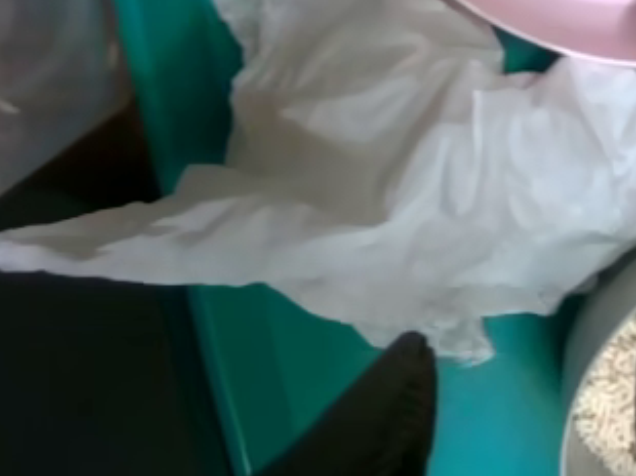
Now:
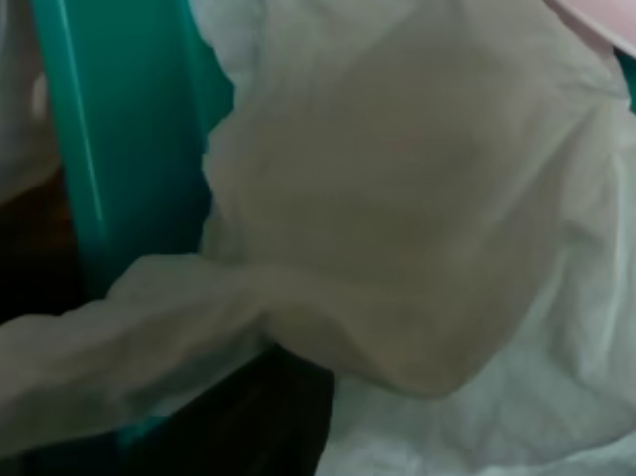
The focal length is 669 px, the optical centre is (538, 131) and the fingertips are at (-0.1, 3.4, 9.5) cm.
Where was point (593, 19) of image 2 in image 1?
[471, 3]
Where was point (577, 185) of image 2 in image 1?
[456, 106]
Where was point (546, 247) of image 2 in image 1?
[434, 140]
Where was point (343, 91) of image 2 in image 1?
[314, 49]
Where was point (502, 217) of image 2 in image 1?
[412, 125]
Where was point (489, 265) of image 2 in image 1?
[404, 152]
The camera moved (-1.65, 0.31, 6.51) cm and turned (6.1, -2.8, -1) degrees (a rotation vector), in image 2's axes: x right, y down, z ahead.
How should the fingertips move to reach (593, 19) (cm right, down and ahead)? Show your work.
Same point in image 1: (471, 3)
Lens distortion: small
Corrected for the turn = (471, 3) rotated by (-6.1, 2.8, 1) degrees = (506, 75)
Shift in x = 506 - 593 = -87 px
Pixels from centre = 506 - 538 = -32 px
Depth = (focal length · move right - pixels from centre · move ahead) / shift = (669 · (-1.65) - (-32) · 6.51) / (-87) = (-1103.85 - (-208.32)) / (-87) = -895.53 / (-87) = 10.3 cm
Right of the camera = (x - centre x) · depth / focal length = (593 - 538) · 10.3 / 669 = 0.8 cm
Down from the camera = (y - centre y) · depth / focal length = (19 - 131) · 10.3 / 669 = -1.7 cm
Offset = (right, down, depth) - fingertips = (0.8, -1.7, 10.3) - (-0.1, 3.4, 9.5) = (0.9, -5.1, 0.8) cm
Would closing now pinch that exact spot? no
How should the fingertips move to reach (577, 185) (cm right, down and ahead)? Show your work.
Same point in image 1: (456, 106)
Lens distortion: small
Corrected for the turn = (456, 106) rotated by (-6.1, 2.8, 1) degrees = (489, 176)
Shift in x = 489 - 577 = -88 px
Pixels from centre = 489 - 538 = -49 px
Depth = (focal length · move right - pixels from centre · move ahead) / shift = (669 · (-1.65) - (-49) · 6.51) / (-88) = (-1103.85 - (-318.99)) / (-88) = -784.86 / (-88) = 8.9 cm
Right of the camera = (x - centre x) · depth / focal length = (577 - 538) · 8.9 / 669 = 0.5 cm
Down from the camera = (y - centre y) · depth / focal length = (185 - 131) · 8.9 / 669 = 0.7 cm
Offset = (right, down, depth) - fingertips = (0.5, 0.7, 8.9) - (-0.1, 3.4, 9.5) = (0.6, -2.7, -0.6) cm
Would closing now pinch that exact spot? no
